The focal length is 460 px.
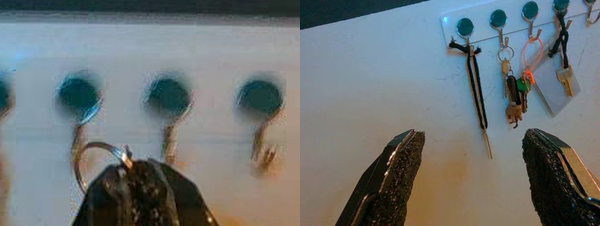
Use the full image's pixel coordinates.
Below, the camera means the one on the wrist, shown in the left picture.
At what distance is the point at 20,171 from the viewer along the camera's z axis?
207mm

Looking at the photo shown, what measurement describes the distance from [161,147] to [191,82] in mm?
32

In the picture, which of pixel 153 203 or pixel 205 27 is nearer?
pixel 153 203

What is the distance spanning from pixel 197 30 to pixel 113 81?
4.4cm

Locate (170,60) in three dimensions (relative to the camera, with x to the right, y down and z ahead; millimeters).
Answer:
(9, -23, 208)

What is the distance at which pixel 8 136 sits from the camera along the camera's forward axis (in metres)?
0.205

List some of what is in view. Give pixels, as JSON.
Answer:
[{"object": "small metal key ring", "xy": [97, 158]}]

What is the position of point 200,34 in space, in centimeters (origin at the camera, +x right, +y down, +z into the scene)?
(2.2, -3.5, 20.8)

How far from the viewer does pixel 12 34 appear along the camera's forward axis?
0.668 feet

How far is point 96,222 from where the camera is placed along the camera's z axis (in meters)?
0.083

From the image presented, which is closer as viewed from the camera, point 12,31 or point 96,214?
point 96,214

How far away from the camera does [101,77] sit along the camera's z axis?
0.206 metres

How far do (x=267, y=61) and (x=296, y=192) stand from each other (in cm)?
6.0

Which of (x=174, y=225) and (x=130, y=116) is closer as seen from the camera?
(x=174, y=225)

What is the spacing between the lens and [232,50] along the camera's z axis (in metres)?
0.209

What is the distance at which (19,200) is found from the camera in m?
0.208

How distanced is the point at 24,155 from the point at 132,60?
66 mm

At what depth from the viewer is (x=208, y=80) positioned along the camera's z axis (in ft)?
0.685
